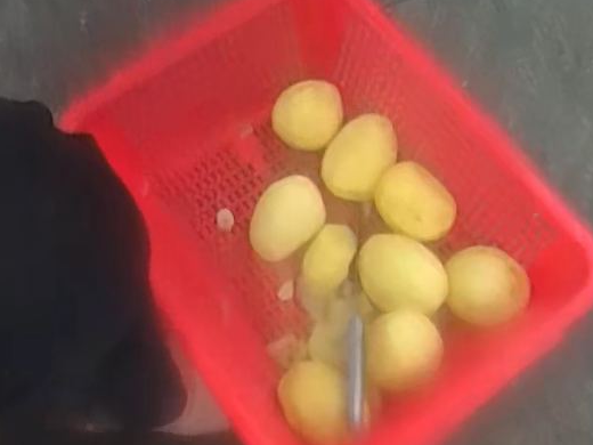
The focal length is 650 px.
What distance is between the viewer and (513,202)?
1.914 feet

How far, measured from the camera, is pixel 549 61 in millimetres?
683

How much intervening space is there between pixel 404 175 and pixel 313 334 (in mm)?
175

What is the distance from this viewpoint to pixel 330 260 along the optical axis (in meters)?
0.625

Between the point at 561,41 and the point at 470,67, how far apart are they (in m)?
0.099

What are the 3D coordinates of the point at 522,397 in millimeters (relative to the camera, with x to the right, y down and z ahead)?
(209, 161, 586)

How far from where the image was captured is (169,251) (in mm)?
658

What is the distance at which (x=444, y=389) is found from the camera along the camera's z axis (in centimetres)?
53.3

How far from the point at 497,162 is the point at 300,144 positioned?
0.611ft

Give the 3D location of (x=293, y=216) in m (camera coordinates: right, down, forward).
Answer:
(-0.002, -0.006, 0.627)

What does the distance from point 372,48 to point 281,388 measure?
1.075ft

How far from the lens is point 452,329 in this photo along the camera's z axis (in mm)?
585

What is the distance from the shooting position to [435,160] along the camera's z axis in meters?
0.634

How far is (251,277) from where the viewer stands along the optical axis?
0.642 m

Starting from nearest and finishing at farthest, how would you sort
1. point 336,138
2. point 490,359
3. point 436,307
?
1. point 490,359
2. point 436,307
3. point 336,138

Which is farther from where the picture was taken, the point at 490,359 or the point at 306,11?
the point at 306,11

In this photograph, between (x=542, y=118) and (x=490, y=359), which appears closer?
(x=490, y=359)

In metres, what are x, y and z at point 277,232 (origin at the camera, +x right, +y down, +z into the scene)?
(-0.018, 0.010, 0.632)

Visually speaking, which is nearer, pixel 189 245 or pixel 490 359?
pixel 490 359

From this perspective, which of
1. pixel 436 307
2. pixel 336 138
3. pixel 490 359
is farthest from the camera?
pixel 336 138

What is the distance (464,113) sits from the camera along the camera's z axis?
58.7 cm

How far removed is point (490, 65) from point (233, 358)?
40.7 cm

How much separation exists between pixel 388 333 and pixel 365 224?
147 millimetres
